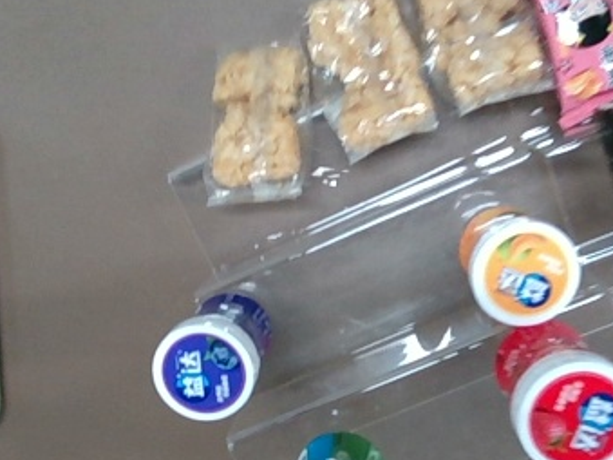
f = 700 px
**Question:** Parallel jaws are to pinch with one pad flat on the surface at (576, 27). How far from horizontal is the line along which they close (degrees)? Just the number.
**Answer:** 87

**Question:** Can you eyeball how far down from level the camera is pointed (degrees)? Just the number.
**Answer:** 80

